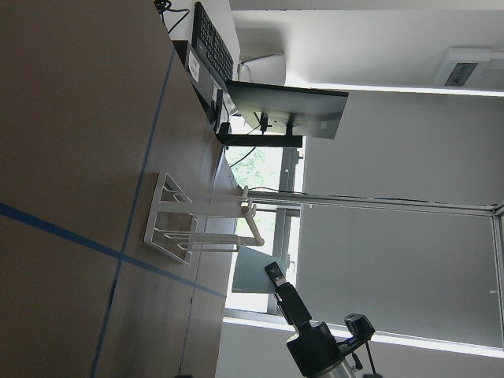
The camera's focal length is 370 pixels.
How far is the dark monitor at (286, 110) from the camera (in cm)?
109.6
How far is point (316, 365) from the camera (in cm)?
57.1
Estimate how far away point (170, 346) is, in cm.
78.6
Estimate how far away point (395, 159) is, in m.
2.676
